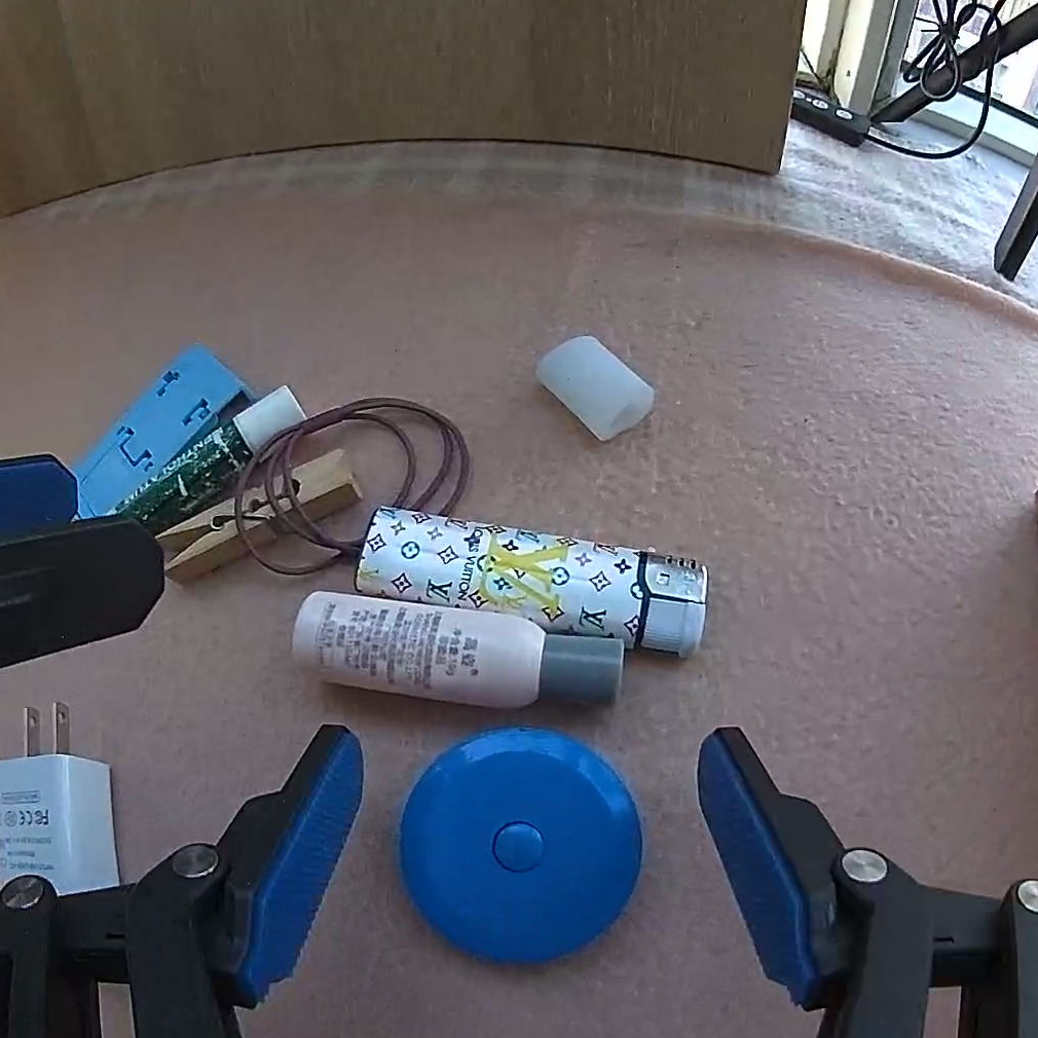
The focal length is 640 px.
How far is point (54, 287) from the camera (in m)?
0.236
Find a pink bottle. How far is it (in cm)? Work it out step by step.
Location: (443, 652)
Edge pixels: (291, 635), (622, 676)
Size in the image = sqrt((622 - 291)^2 + (676 - 635)^2) = 334 px
Real size ≈ 7.2 cm
Distance = focal length * real size / size in the image = 640 * 7.2 / 334 = 13.8 cm
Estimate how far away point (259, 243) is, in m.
0.223
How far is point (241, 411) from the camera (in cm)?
18.2
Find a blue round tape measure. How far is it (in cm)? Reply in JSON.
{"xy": [522, 844], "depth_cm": 11.7}
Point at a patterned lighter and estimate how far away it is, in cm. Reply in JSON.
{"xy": [525, 585], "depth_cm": 14.2}
